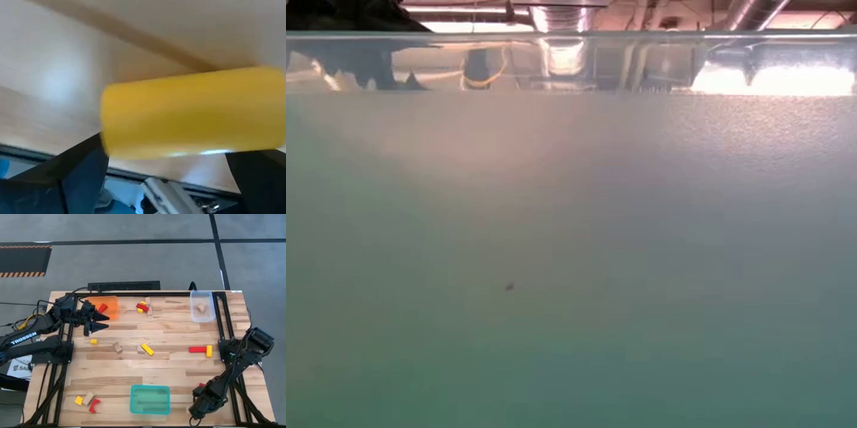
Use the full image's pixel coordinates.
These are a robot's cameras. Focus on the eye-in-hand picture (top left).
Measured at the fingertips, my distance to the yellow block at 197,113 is 0.043 m.
